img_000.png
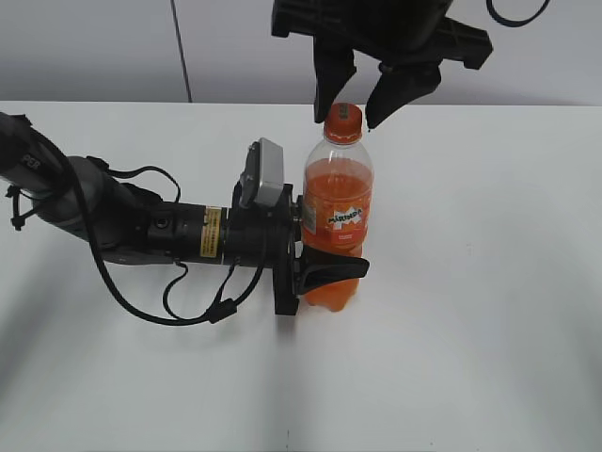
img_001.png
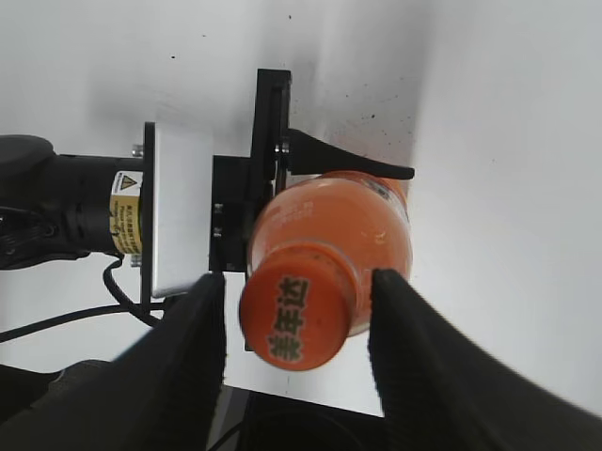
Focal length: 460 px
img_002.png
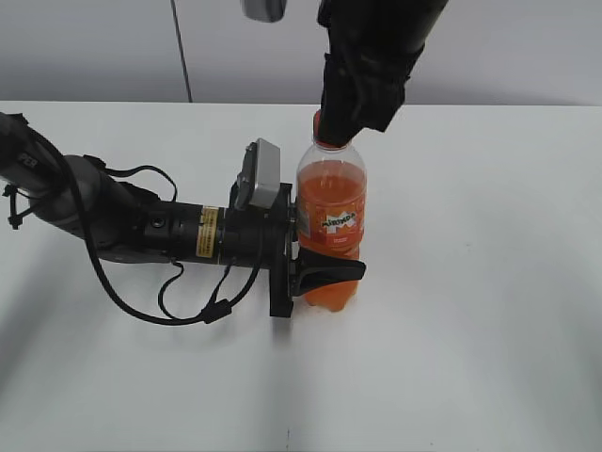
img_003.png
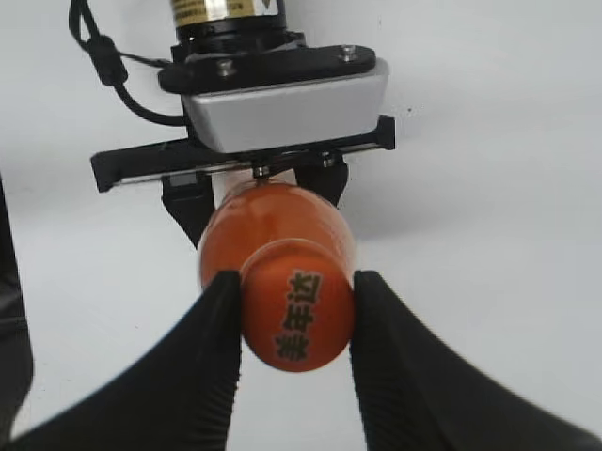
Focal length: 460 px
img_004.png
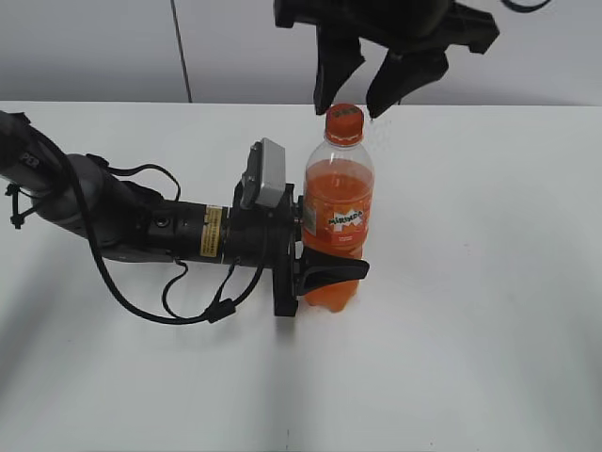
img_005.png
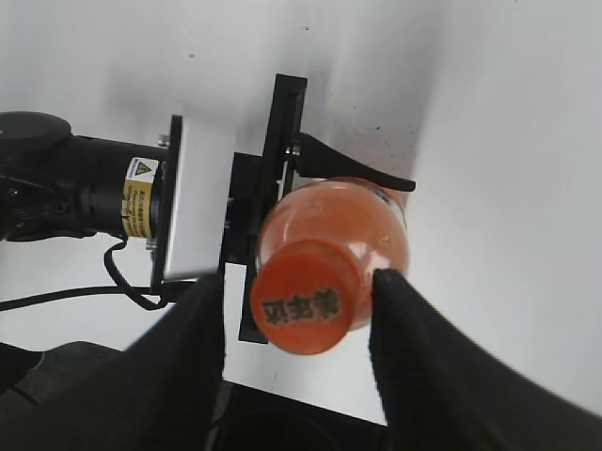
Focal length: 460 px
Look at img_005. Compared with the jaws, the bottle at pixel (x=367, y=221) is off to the right.
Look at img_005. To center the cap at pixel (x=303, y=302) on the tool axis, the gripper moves 0.1 centimetres to the right and 0.2 centimetres up.
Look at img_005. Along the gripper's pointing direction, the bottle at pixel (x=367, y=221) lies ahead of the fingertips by 3.8 centimetres.
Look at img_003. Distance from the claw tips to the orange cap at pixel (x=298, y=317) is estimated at 1.4 centimetres.
